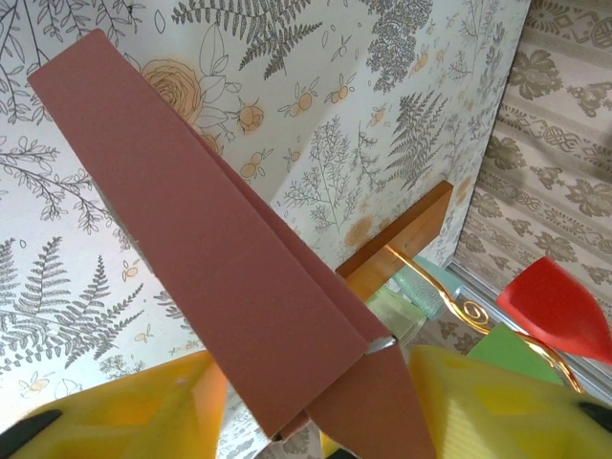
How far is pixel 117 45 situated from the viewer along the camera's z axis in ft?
0.52

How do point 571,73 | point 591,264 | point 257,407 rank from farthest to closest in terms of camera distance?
1. point 591,264
2. point 571,73
3. point 257,407

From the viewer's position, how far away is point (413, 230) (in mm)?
517

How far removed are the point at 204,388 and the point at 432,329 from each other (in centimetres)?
87.5

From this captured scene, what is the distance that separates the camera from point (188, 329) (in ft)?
1.07

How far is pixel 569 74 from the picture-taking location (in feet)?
1.39

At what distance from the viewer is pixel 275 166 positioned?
0.28m

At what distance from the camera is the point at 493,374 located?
7.3 centimetres

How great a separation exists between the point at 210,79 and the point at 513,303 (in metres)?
0.40

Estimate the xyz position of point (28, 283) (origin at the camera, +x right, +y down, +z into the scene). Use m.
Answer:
(-0.152, 0.029, 0.199)

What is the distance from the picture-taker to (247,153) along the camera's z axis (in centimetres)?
24.9

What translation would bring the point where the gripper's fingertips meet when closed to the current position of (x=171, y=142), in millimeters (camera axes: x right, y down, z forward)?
(-39, -58, 6)

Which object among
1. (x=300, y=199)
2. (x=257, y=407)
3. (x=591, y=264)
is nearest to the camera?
(x=257, y=407)

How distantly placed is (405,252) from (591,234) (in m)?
0.28

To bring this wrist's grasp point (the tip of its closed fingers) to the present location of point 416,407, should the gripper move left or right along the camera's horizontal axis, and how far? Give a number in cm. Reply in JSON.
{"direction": "right", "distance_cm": 2.2}

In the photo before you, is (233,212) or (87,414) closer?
(87,414)

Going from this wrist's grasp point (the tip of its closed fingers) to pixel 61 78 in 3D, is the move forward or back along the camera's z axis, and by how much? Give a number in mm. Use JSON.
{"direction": "forward", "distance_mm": 22}

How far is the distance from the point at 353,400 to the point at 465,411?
0.03 metres

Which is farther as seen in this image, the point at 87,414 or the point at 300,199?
the point at 300,199

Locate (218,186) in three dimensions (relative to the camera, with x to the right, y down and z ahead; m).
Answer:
(-0.023, -0.011, 0.093)

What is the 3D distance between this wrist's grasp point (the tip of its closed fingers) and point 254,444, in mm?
718

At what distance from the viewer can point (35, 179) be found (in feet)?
0.56

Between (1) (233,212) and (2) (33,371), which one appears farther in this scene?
(2) (33,371)

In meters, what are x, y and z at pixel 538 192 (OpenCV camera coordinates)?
(0.358, -0.058, 0.576)

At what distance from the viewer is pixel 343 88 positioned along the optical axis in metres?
0.27

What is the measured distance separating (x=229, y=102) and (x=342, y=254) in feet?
0.89

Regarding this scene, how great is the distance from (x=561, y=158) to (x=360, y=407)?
555 mm
